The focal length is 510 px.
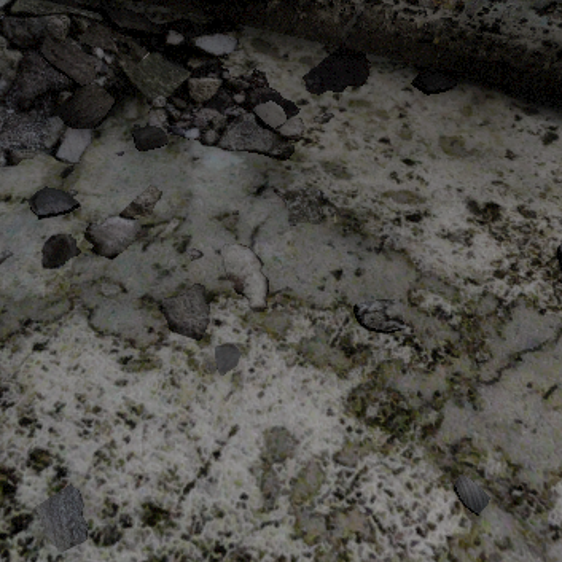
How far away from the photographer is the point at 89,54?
222 cm

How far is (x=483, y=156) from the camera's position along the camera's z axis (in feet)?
8.08

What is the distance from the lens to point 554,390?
1906 mm

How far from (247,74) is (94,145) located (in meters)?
0.88

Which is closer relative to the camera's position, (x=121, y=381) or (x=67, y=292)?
(x=121, y=381)

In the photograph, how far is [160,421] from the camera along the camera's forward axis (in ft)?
5.28

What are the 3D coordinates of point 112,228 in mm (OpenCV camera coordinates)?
(-679, -211, 1944)

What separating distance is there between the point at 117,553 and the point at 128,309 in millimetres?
779

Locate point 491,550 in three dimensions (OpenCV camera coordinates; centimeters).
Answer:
(58, 77, 160)

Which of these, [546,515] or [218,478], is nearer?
[218,478]

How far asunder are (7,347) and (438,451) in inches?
57.6

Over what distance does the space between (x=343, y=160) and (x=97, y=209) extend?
1097 mm

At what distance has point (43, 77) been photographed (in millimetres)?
2153

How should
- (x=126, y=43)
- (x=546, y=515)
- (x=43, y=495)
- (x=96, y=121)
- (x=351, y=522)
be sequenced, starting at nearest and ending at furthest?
(x=43, y=495) < (x=351, y=522) < (x=546, y=515) < (x=96, y=121) < (x=126, y=43)

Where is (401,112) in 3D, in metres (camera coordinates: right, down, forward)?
(0.55, -0.81, 2.55)

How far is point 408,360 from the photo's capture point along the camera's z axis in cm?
187

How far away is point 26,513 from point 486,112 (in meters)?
2.58

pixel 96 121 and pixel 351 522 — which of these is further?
pixel 96 121

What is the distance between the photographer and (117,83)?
7.43 ft

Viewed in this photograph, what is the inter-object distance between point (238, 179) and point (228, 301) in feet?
1.98

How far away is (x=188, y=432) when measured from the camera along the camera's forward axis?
1.61 metres

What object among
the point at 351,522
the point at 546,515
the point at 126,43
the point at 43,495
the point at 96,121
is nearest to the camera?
the point at 43,495

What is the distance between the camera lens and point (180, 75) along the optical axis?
246 centimetres
